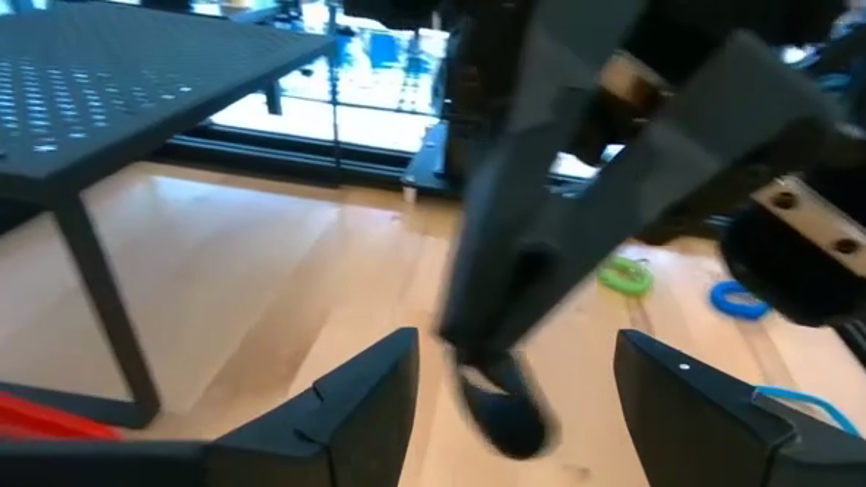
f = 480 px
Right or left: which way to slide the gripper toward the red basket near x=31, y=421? I'm going with left.
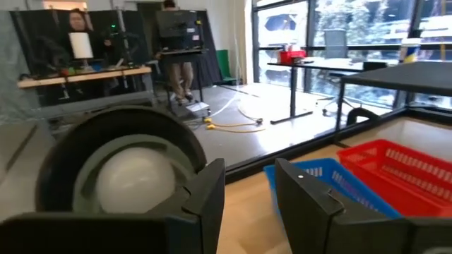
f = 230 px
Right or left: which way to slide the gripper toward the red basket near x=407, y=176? I'm going with right.
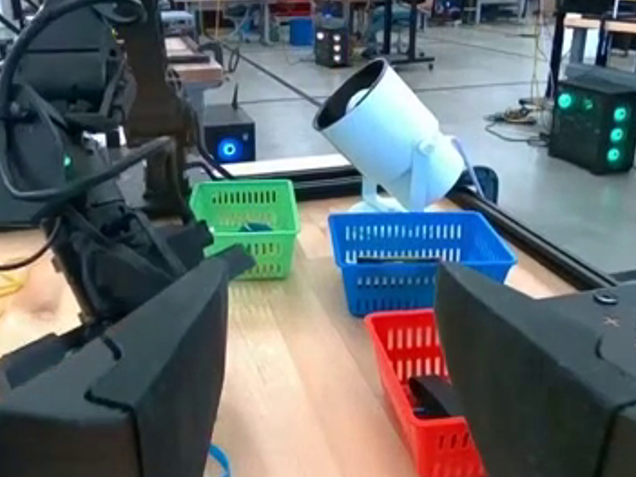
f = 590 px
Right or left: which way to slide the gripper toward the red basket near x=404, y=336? I'm going with right.
